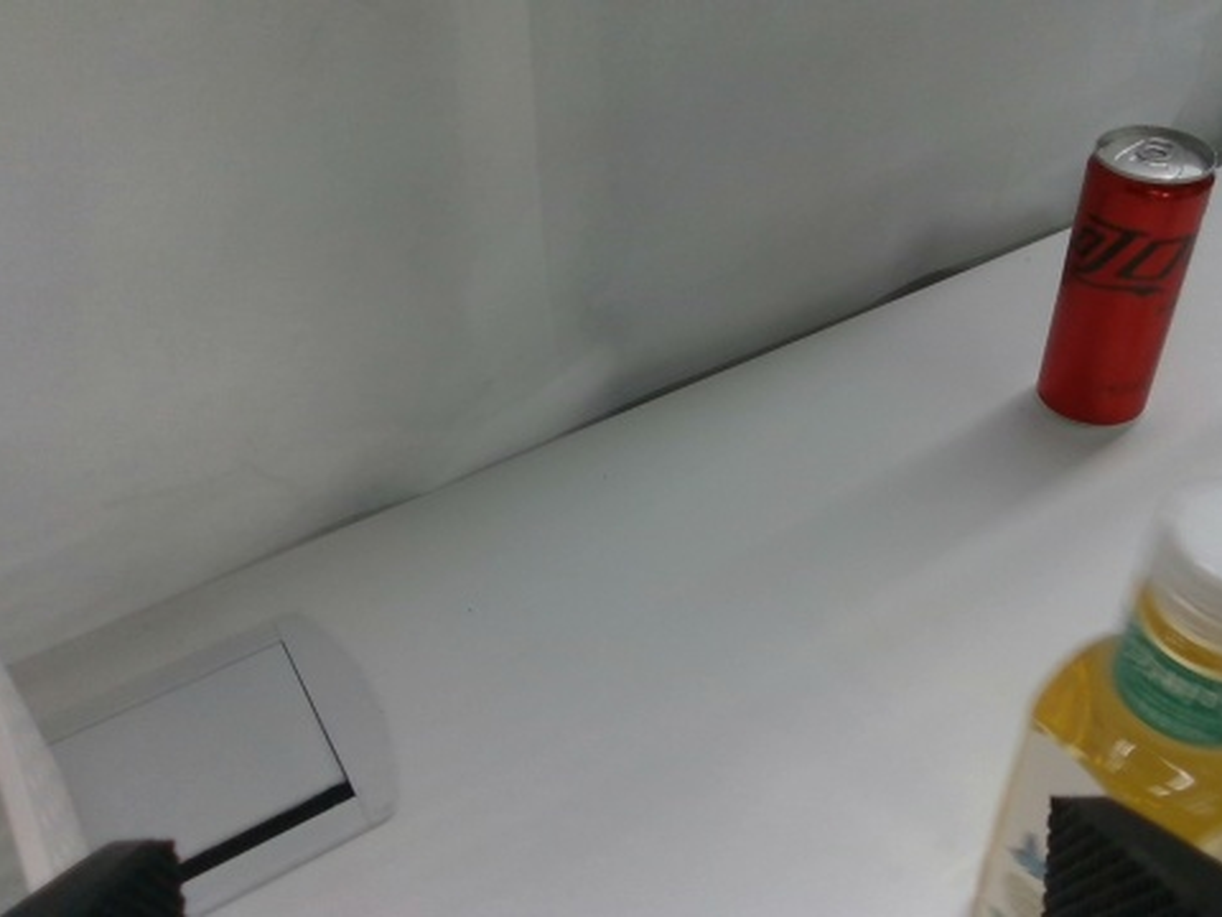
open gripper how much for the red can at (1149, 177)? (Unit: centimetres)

around 5.1 centimetres

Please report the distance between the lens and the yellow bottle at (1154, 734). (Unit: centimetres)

around 26.7 centimetres

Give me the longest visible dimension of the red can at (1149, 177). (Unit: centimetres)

around 13.7 centimetres

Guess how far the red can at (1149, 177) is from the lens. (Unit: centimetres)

around 50.8 centimetres

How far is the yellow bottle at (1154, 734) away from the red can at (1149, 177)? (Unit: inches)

around 12.7 inches

